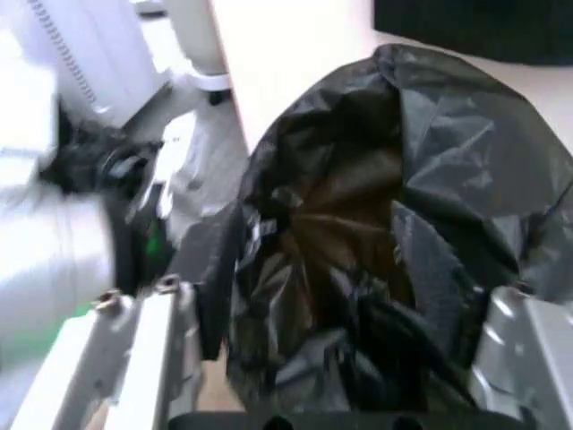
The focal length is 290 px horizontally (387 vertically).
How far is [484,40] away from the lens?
38.2cm

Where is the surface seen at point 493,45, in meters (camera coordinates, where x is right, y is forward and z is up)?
(0.284, 0.378, 0.170)

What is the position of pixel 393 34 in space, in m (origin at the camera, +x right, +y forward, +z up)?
(0.185, 0.470, 0.222)

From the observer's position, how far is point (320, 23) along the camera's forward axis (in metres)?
0.559

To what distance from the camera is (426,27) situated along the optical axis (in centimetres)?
42.5

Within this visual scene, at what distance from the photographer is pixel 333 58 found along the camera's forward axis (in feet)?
1.916

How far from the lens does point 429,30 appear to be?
42.4 cm

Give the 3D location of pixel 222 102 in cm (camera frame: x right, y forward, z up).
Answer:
(-24.4, 121.4, 35.5)

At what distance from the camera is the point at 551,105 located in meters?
0.402

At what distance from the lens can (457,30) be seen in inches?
15.69

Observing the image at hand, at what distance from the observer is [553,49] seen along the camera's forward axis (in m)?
0.344

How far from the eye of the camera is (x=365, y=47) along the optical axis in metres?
0.532
